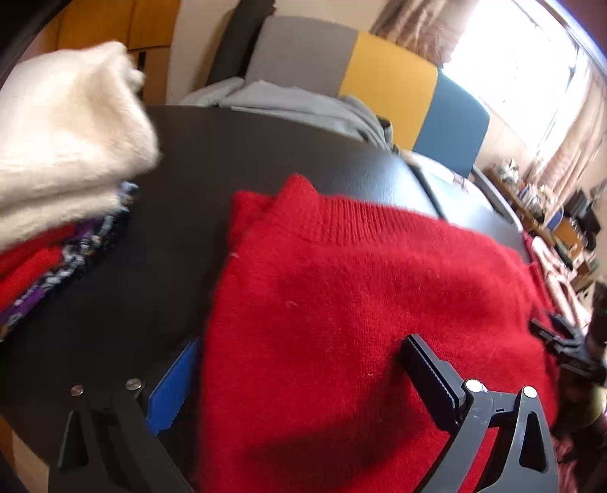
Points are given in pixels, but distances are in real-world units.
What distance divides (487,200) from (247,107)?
1015 millimetres

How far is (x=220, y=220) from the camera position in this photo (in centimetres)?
17.4

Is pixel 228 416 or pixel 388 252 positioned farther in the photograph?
pixel 388 252

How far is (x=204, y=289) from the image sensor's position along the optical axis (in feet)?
0.44

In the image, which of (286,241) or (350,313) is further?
(286,241)

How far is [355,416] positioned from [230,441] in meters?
0.05

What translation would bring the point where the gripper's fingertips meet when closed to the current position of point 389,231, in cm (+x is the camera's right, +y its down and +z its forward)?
(6.3, -5.8, 2.7)

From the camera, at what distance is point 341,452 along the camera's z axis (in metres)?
0.07

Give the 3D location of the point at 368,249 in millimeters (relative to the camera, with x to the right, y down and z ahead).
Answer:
(40, -9, 138)

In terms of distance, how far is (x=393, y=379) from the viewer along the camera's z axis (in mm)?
97

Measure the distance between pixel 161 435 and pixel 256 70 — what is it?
40.73 inches

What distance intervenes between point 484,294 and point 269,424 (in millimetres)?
161

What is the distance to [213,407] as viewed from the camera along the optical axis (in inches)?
3.06

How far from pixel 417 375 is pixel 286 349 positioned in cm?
6.1

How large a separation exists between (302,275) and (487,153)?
166.4 cm

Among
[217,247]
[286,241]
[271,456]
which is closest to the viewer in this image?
[271,456]

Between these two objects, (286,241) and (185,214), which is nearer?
(286,241)

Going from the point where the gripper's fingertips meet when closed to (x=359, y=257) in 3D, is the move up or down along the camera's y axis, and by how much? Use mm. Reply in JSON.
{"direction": "up", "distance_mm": 39}

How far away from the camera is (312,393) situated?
0.09 metres

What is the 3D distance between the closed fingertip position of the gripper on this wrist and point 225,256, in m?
0.07

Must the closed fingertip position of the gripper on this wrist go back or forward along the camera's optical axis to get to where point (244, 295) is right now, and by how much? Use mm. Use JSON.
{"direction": "back", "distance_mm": 23}

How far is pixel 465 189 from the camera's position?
70.0 centimetres

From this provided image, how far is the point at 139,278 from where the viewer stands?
0.12 m

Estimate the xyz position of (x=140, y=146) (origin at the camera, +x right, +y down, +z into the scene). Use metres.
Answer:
(-0.084, -0.061, 0.088)

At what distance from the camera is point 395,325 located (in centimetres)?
11.3

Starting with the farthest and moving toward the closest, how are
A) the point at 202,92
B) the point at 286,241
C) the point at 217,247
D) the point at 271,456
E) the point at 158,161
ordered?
the point at 202,92
the point at 158,161
the point at 217,247
the point at 286,241
the point at 271,456

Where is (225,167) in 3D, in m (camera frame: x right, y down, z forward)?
(-0.081, -0.103, 0.223)
